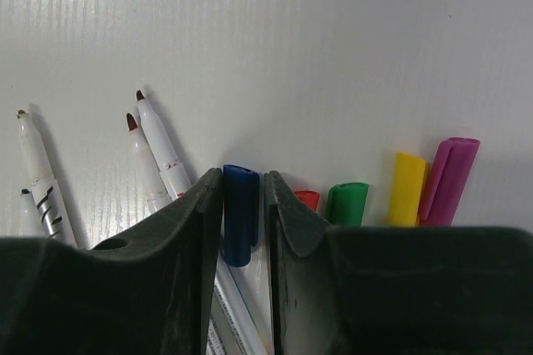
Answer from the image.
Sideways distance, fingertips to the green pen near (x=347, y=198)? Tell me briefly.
39 mm to the right.
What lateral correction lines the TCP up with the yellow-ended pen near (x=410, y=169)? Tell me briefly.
63 mm to the right, approximately.
